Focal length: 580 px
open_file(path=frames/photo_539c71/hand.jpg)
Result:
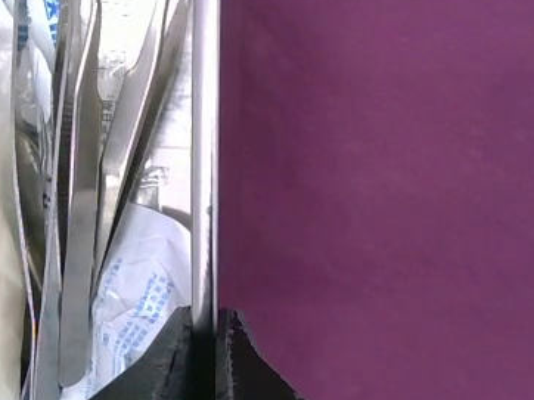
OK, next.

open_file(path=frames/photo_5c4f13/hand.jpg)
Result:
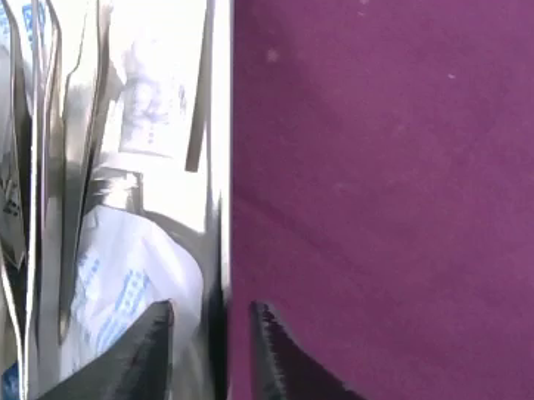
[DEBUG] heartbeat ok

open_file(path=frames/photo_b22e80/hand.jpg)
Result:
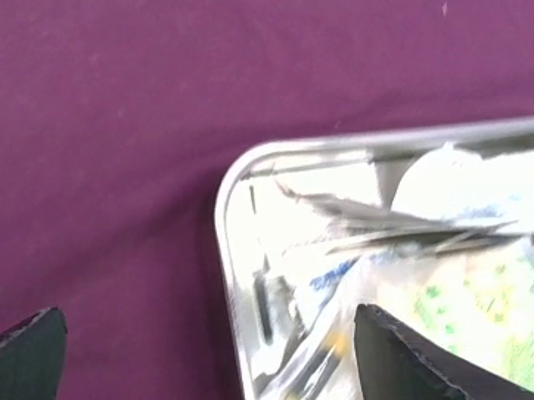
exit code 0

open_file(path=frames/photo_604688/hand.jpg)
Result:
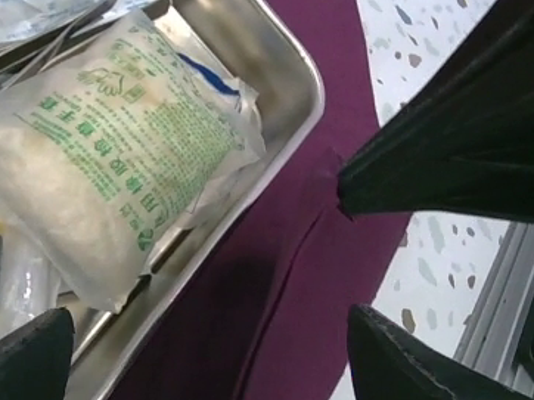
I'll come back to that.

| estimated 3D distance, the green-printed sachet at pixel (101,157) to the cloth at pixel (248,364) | 124 millimetres. |
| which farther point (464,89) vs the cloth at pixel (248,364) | The cloth at pixel (248,364). |
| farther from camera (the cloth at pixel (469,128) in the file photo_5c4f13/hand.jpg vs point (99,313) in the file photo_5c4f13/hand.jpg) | The cloth at pixel (469,128) in the file photo_5c4f13/hand.jpg. |
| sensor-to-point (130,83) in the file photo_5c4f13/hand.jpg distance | 177 millimetres. |
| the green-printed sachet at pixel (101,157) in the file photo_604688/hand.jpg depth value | 210 millimetres. |
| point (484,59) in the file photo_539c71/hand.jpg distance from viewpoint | 189 millimetres. |
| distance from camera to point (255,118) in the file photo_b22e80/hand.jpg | 274 millimetres. |
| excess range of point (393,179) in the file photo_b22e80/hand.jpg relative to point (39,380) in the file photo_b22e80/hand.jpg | 178 millimetres. |
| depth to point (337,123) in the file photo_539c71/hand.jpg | 195 millimetres. |
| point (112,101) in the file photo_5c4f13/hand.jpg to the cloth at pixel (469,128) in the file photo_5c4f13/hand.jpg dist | 137 millimetres. |
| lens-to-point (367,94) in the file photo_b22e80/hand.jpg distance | 305 millimetres. |
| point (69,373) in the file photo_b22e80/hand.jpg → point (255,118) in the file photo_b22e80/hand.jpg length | 140 millimetres. |
